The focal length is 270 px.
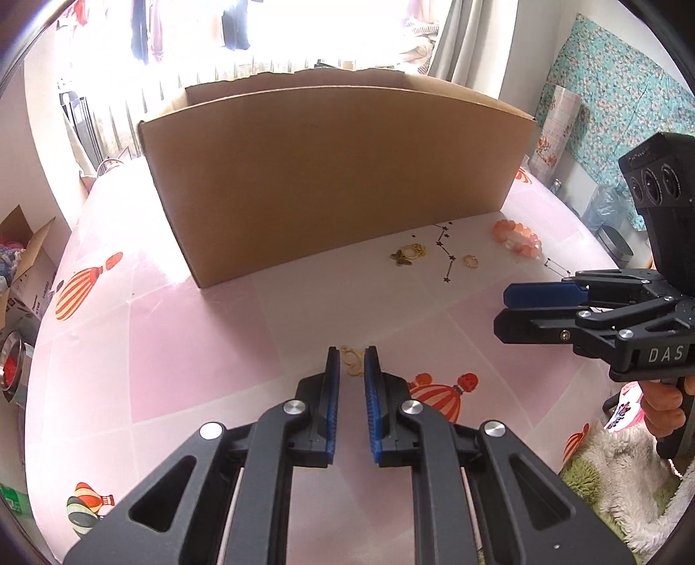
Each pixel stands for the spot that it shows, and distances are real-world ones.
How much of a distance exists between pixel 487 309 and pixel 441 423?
0.406 feet

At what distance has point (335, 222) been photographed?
0.173 metres

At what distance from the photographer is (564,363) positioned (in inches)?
5.56

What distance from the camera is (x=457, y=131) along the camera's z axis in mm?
148

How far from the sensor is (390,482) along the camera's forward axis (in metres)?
0.100

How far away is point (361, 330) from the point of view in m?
0.153

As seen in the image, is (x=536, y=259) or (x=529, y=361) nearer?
(x=529, y=361)

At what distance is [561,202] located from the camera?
1.056 ft

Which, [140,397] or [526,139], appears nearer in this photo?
[140,397]

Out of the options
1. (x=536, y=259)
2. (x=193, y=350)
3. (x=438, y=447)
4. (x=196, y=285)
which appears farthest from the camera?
(x=536, y=259)

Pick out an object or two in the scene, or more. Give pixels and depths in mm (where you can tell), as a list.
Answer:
- grey canister (614, 247)
- fluffy green-white rug (617, 477)
- brown cardboard box (331, 174): 142 mm
- open carton (22, 267)
- small gold butterfly earring (352, 358): 141 mm
- tablecloth (173, 347): 135 mm

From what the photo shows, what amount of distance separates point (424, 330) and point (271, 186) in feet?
0.394

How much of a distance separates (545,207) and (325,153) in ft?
1.115

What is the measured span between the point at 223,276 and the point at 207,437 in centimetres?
12.2

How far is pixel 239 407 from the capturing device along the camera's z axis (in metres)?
0.119

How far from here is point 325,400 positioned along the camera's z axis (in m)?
0.085

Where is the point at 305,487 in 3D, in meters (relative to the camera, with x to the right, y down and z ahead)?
(-0.019, 0.088, 0.097)

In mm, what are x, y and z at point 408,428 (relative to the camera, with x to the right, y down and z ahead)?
(19, 42, 74)
